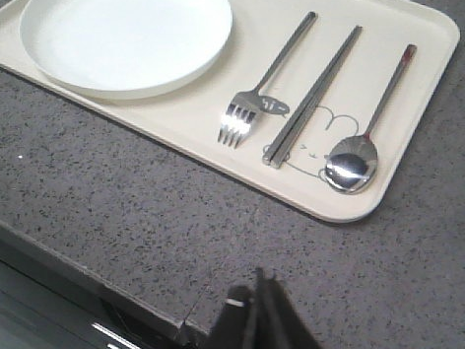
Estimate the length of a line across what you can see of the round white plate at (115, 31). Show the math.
True size ≈ 18.3 cm
Opposite edges: (20, 31), (230, 31)
Apparent size = 230 - 20 = 210 px
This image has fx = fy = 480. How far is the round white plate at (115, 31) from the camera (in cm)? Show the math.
Depth = focal length * true size / apparent size = 480 * 18.3 / 210 = 41.8 cm
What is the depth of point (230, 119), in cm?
39.1
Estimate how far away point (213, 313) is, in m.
0.304
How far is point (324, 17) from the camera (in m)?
0.475
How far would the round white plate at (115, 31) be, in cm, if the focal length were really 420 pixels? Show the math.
Depth = focal length * true size / apparent size = 420 * 18.3 / 210 = 36.6 cm
